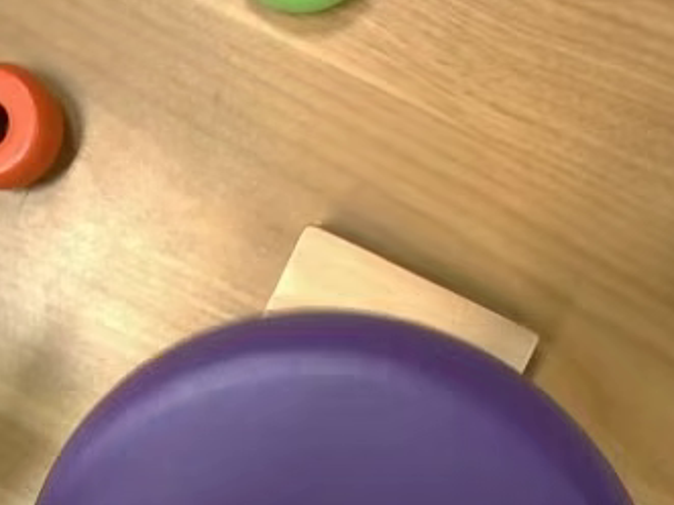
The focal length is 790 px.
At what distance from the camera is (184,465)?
0.09 m

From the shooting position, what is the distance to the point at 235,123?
0.922 feet

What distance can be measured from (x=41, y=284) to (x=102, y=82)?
76 millimetres

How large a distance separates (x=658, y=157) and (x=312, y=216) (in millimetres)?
119

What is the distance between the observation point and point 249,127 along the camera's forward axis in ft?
0.92

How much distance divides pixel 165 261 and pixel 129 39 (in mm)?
80

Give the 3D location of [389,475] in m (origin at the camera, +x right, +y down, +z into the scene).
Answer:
(0.006, 0.025, 0.089)

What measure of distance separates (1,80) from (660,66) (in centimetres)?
22.2

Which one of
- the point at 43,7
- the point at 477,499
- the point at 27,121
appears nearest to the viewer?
the point at 477,499

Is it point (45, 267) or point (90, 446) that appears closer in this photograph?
point (90, 446)

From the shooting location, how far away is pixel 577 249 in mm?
273

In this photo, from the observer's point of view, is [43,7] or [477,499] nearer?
[477,499]

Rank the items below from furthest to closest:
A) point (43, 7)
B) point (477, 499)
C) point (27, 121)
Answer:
point (43, 7) → point (27, 121) → point (477, 499)

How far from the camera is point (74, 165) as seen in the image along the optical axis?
285 millimetres

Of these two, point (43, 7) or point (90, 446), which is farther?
point (43, 7)

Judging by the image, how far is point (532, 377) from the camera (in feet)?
0.90

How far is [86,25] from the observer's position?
0.934 ft

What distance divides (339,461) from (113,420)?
0.03 m

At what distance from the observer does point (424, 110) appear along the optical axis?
27.7cm

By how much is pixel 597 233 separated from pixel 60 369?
19.7 centimetres

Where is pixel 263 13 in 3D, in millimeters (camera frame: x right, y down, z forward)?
(-26, -83, 280)

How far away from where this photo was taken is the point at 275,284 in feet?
0.92

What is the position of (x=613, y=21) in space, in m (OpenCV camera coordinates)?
(0.093, -0.077, 0.272)
